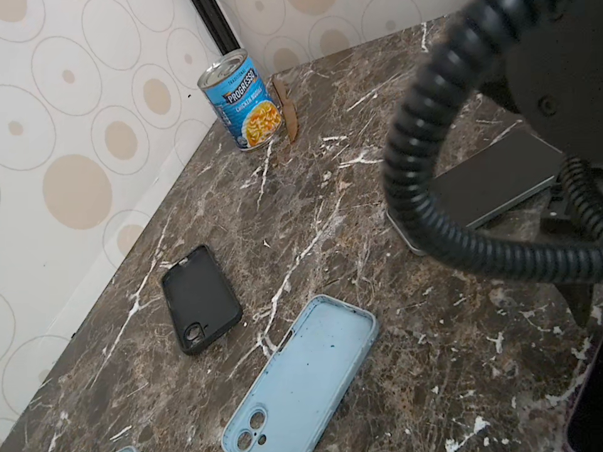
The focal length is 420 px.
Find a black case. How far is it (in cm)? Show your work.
Pixel: (199, 296)
Edge pixels: (170, 315), (229, 283)
Size in pixels = sqrt((229 - 170)^2 + (315 - 283)^2) = 67 px
Actual size ≈ 7.8 cm
Distance from the camera = focal length * actual size / size in pixels = 420 * 7.8 / 67 = 48.9 cm
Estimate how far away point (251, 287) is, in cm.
45.4
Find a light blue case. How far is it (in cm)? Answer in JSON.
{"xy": [279, 422], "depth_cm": 33.5}
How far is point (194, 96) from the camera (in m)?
0.809
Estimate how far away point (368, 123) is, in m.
0.537
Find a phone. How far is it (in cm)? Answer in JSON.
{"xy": [513, 168], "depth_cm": 37.5}
